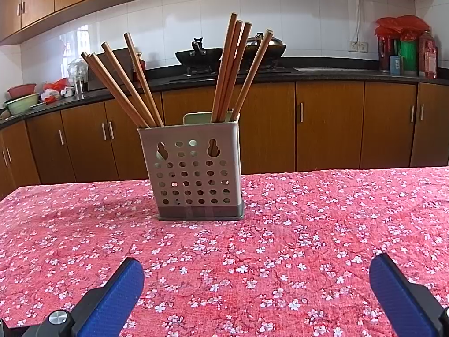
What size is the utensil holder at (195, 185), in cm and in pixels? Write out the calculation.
Actual size ≈ 14.9 cm
Edges: (187, 114), (194, 220)
Size in pixels = √((194 − 187)² + (220 − 114)²) = 106 px
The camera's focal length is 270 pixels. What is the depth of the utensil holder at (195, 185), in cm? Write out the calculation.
Distance from the camera = focal length × actual size ÷ size in pixels = 270 × 14.9 ÷ 106 = 38.0 cm
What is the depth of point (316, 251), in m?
0.302
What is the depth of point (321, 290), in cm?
24.8
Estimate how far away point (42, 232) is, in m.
0.334
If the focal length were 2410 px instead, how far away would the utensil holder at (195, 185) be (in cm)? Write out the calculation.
Distance from the camera = focal length × actual size ÷ size in pixels = 2410 × 14.9 ÷ 106 = 338.8 cm
